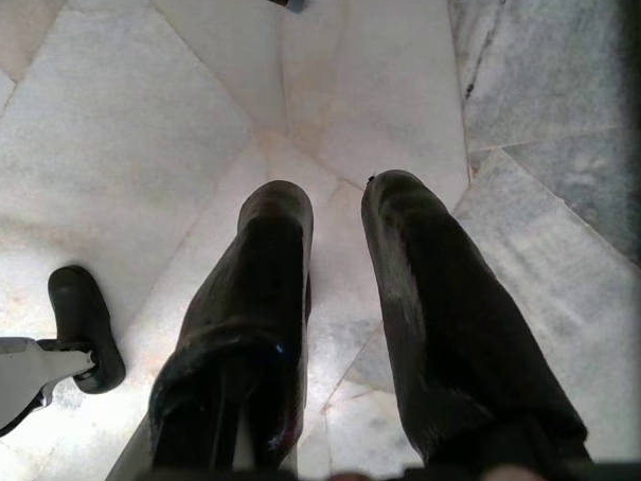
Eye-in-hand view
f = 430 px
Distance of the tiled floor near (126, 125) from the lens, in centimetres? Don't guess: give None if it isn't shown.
Somewhere near 61.9 cm.

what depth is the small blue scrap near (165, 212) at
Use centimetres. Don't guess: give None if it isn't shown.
None

